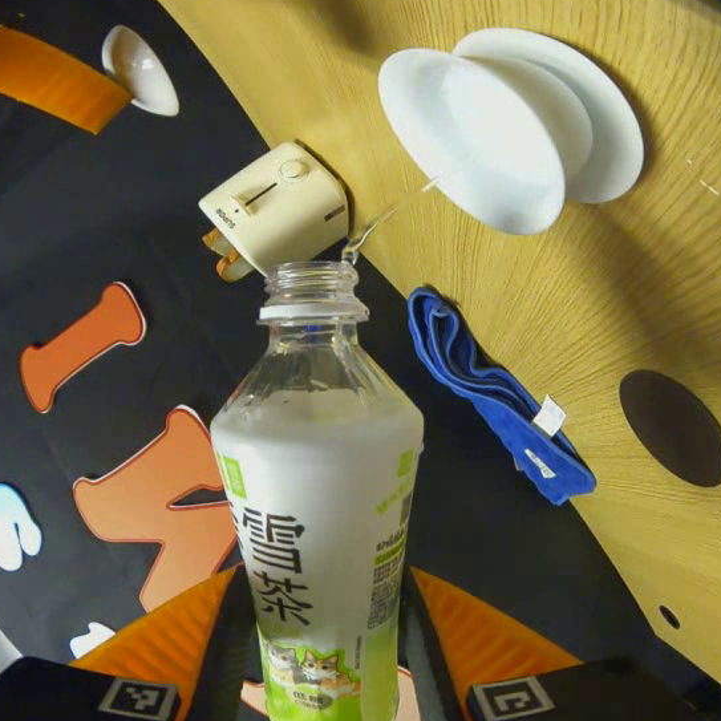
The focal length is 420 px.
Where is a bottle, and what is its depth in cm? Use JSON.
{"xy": [315, 425], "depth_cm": 8.8}
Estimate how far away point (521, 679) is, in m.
0.062
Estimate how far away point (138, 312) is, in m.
0.668
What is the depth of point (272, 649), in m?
0.108
